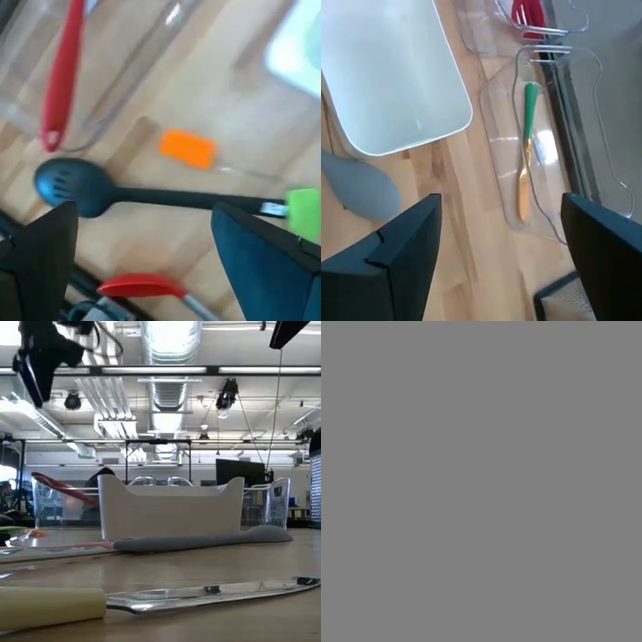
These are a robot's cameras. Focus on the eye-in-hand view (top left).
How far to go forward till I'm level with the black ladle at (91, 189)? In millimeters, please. 198
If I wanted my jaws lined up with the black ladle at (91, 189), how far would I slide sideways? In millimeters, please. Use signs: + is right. -42
